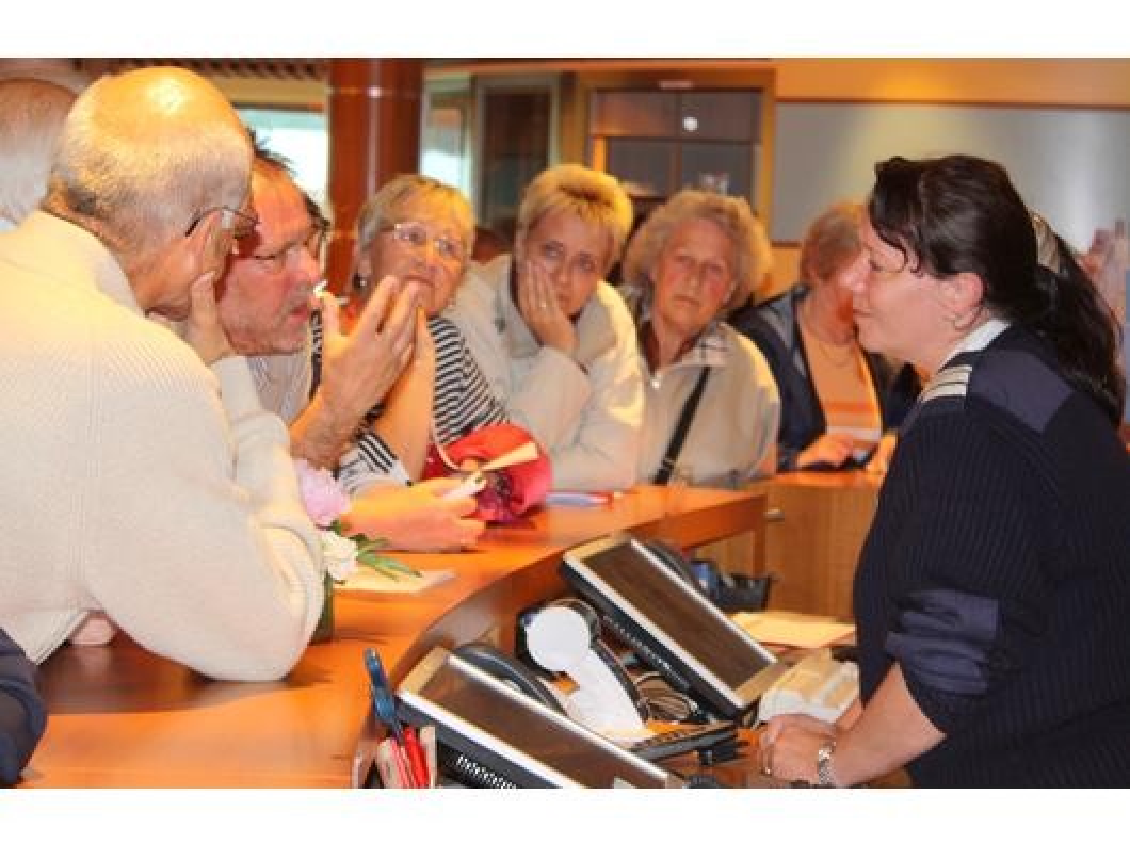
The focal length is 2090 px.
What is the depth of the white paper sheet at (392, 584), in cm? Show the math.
Edges: (335, 588), (453, 575)
Physical size parallel to the image plane ≈ 19.6 cm
Size in the image = √((453 − 335)² + (588 − 575)²) = 119 px
Depth = focal length × physical size ÷ size in the image = 2090 × 19.6 ÷ 119 = 344.2 cm
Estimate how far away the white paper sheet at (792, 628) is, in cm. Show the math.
Edges: (731, 618), (854, 631)
Physical size parallel to the image plane ≈ 27.6 cm
Size in the image = √((854 − 731)² + (631 − 618)²) = 124 px
Depth = focal length × physical size ÷ size in the image = 2090 × 27.6 ÷ 124 = 465.2 cm
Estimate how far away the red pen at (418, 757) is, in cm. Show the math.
Edges: (408, 726), (424, 788)
Physical size parallel to the image plane ≈ 7.4 cm
Size in the image = √((424 − 408)² + (788 − 726)²) = 64 px
Depth = focal length × physical size ÷ size in the image = 2090 × 7.4 ÷ 64 = 241.7 cm
